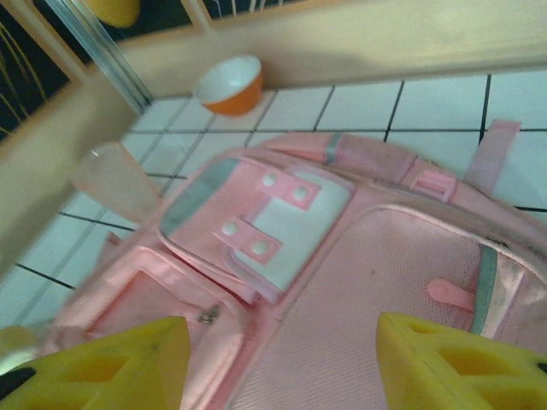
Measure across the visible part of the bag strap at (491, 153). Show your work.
Physical size ≈ 2.7 cm
Opposite edges: (478, 147), (504, 159)
Apparent size = √((504 − 478)² + (159 − 147)²) = 29 px
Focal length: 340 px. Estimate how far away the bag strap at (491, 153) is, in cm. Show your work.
Distance = focal length × physical size ÷ apparent size = 340 × 2.7 ÷ 29 = 31.7 cm
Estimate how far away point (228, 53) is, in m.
0.581
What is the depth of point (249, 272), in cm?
25.5
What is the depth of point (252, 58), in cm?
54.2
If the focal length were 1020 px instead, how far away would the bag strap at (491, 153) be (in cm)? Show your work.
Distance = focal length × physical size ÷ apparent size = 1020 × 2.7 ÷ 29 = 95.0 cm
